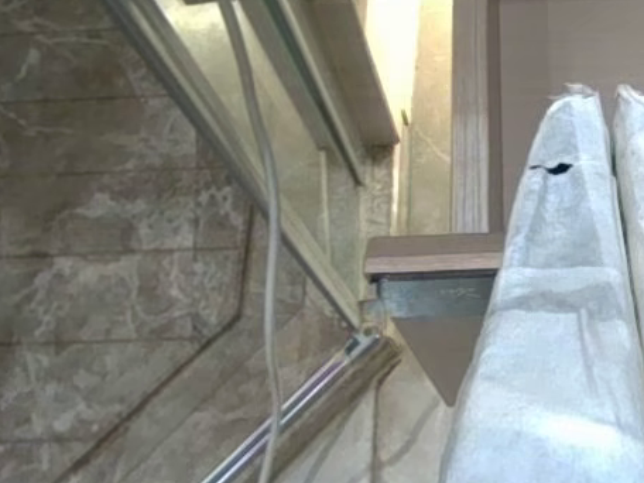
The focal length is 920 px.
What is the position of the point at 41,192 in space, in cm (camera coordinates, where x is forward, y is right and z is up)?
(82.6, -22.9, 4.3)

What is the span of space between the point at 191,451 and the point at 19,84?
37.6 centimetres

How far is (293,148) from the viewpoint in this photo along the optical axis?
1.914ft

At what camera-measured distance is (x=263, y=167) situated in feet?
1.62

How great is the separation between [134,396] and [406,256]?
1.501 feet

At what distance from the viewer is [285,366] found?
720mm

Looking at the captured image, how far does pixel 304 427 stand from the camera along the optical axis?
704 millimetres

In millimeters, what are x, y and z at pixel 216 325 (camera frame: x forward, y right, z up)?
(754, -79, -65)

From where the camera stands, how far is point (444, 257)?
1.058ft

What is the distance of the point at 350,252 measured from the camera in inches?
27.55

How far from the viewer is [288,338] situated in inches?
28.55

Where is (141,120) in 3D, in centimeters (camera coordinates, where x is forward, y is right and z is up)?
(83.9, -15.3, 10.6)

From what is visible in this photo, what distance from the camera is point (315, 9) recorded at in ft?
1.98

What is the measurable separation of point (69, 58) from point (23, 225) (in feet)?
0.53

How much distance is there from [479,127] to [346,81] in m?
0.27

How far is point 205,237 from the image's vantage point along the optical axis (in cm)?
78.6

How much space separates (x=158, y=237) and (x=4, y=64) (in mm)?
236

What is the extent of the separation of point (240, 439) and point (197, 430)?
0.04 meters
